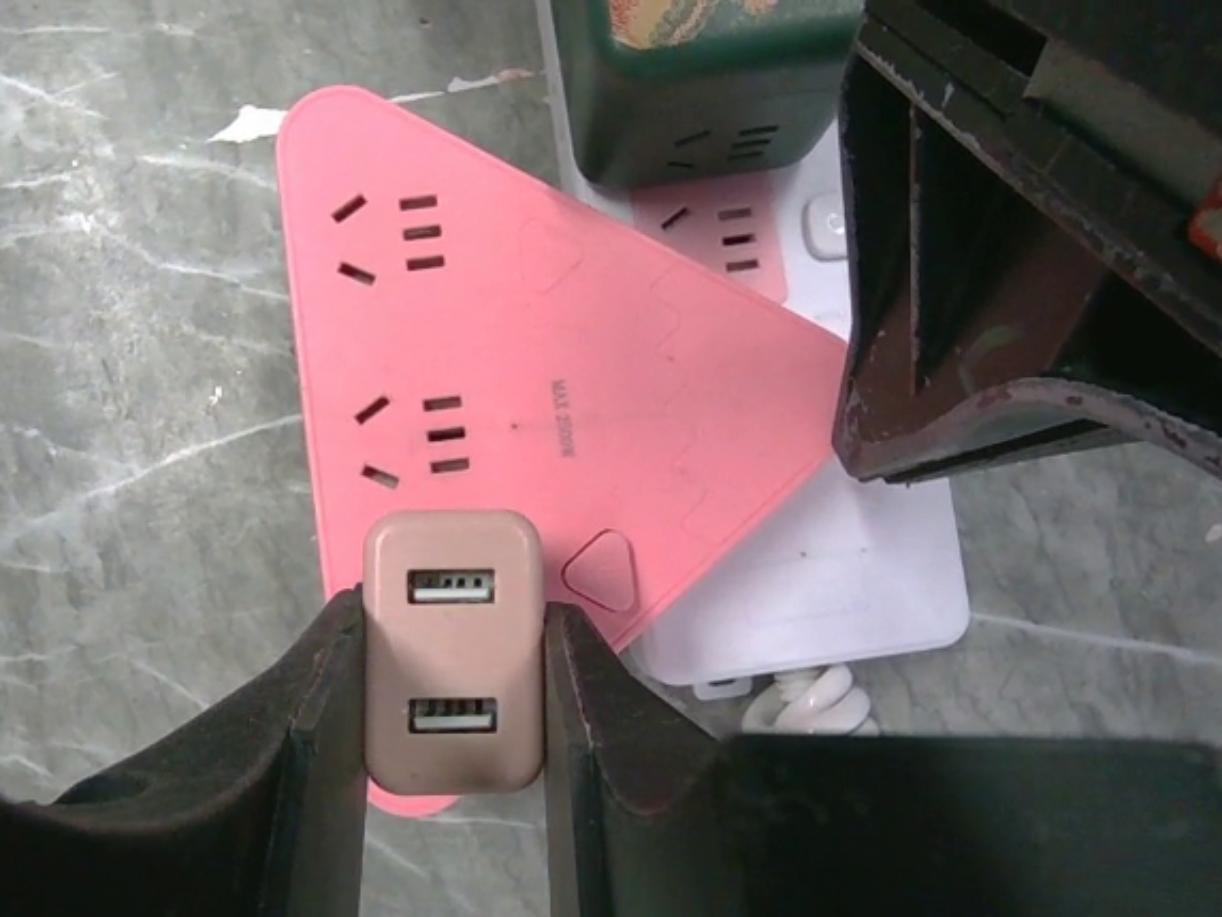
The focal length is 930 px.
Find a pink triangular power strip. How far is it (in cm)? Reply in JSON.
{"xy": [547, 374], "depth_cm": 18.7}
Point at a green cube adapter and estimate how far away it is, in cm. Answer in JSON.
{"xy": [698, 75], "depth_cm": 16.8}
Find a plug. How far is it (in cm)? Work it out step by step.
Pixel: (453, 564)
Edges: (454, 510), (454, 792)
Span in the image = 792 - 510 = 282 px
Real span ≈ 3.9 cm
Depth = focal length * real span / span in the image = 930 * 3.9 / 282 = 12.9 cm
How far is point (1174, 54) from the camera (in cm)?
6.8
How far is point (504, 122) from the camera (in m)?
0.252
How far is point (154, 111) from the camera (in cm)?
25.0
